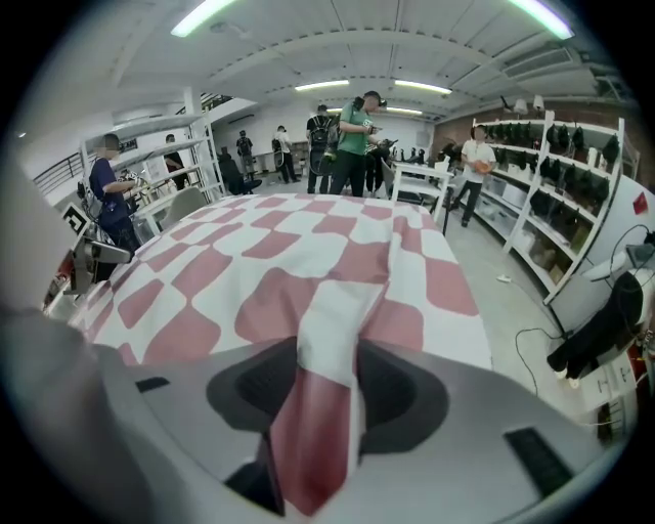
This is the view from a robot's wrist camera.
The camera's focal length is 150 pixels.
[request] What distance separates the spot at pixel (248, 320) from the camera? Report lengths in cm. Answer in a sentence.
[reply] From the viewpoint of this photo, the spot at pixel (248, 320) is 13.1 cm away.
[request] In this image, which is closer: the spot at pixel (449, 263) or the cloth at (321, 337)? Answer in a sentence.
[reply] Comparing the spot at pixel (449, 263) and the cloth at (321, 337), the smaller distance from the camera belongs to the cloth at (321, 337).
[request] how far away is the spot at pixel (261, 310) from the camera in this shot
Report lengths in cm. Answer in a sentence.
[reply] The camera sees the spot at pixel (261, 310) at a depth of 14.0 cm.
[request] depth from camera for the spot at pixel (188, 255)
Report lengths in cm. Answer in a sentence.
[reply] Measured from the camera, the spot at pixel (188, 255) is 16.2 cm away.
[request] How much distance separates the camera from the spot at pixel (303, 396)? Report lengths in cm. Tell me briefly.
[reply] The depth of the spot at pixel (303, 396) is 8.4 cm.
